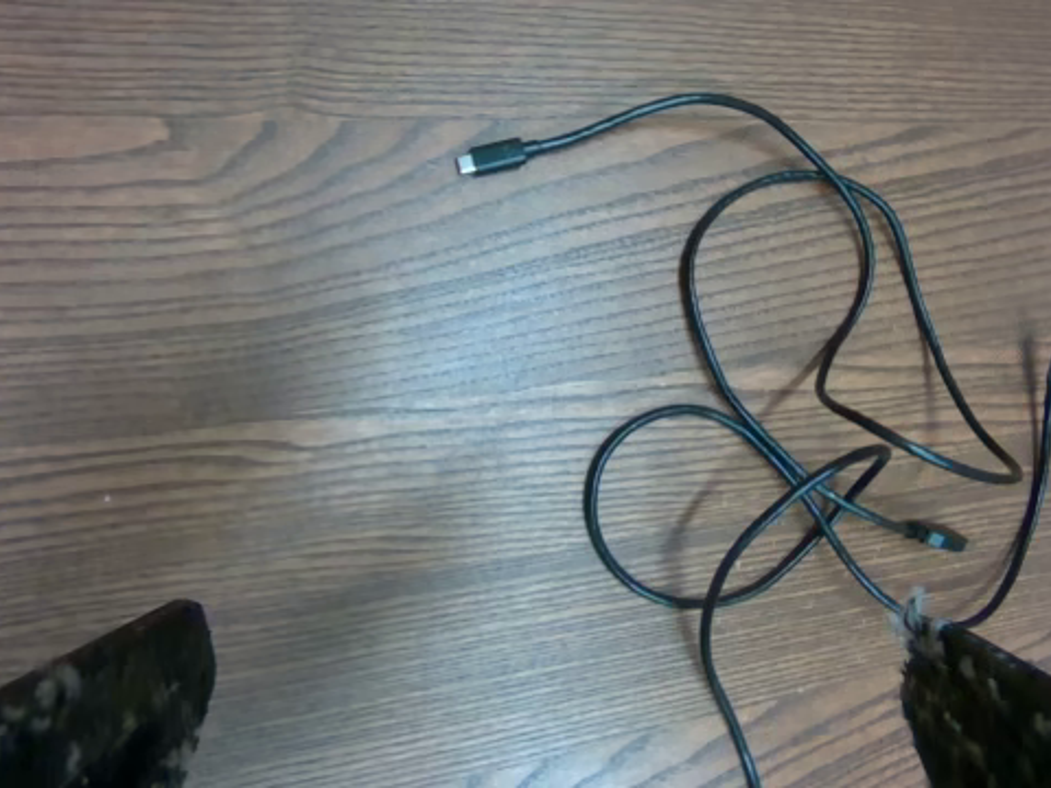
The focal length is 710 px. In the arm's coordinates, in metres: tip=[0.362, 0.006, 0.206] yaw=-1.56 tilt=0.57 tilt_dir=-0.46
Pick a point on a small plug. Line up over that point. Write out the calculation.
Small plug: at (491, 156)
Going straight down, the gripper lands at: (425, 496)
Gap right in the picture ≈ 0.025 m
Gap up in the picture ≈ 0.147 m
Picture right, in the arm's axes = (cos(yaw), sin(yaw)) = (cos(-1.56), sin(-1.56)) = (0.011, -1.000)
Picture up, in the arm's axes = (-sin(yaw), cos(yaw)) = (1.000, 0.011)
Move = gap right × picture right + gap up × picture up = 0.025 × (0.011, -1.000) + 0.147 × (1.000, 0.011) = (0.147, -0.023) m
Target = tip + move = (0.362, 0.006) + (0.147, -0.023) = (0.509, -0.017) m
Distance to move = √(0.147² + (-0.023)²) = 0.149 m
Lined up to begin with (within 0.02 m)? 0.149 ≥ 0.02, so no
